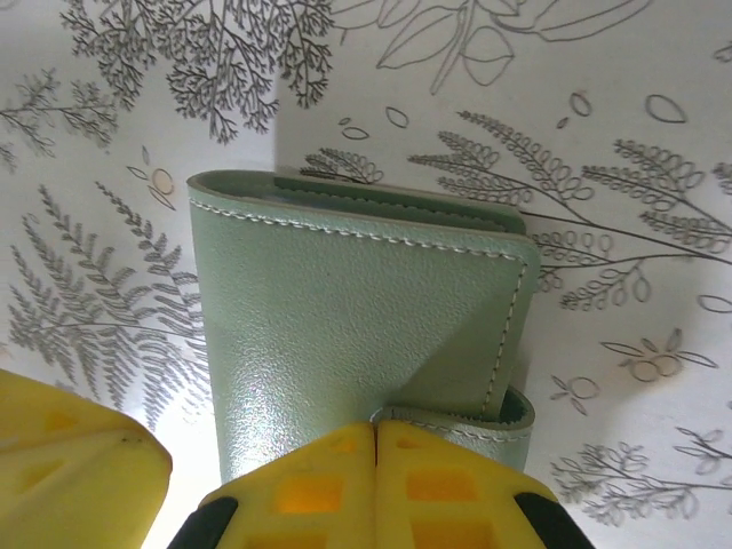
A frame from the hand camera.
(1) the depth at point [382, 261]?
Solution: 8.5 centimeters
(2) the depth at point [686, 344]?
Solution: 8.6 centimeters
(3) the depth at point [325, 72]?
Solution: 9.5 centimeters
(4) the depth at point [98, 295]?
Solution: 15.8 centimeters
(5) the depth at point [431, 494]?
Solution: 7.2 centimeters
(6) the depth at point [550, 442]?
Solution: 10.6 centimeters
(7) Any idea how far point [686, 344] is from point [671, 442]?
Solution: 2.4 centimeters
